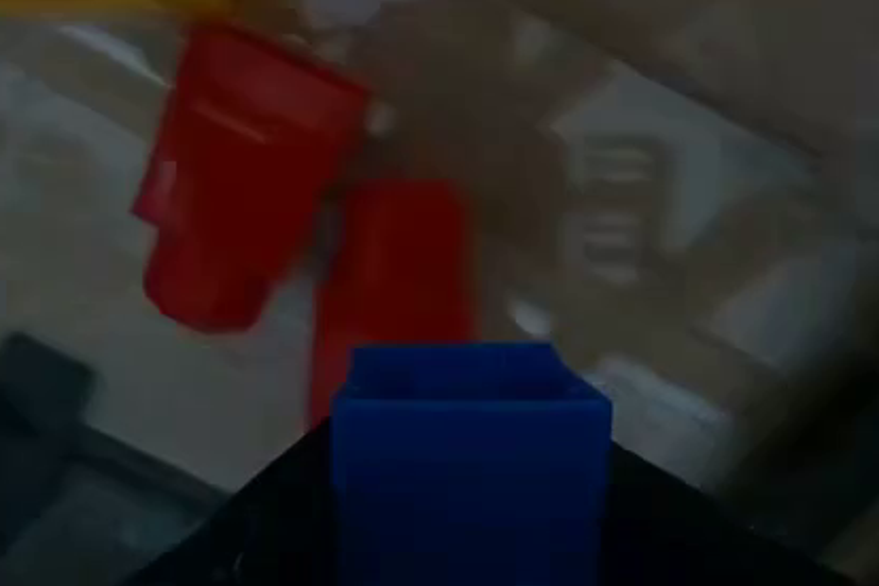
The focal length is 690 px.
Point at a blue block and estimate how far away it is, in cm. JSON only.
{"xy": [470, 470], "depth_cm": 7.6}
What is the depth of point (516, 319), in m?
0.174
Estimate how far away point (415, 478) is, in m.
0.077
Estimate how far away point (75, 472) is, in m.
0.204
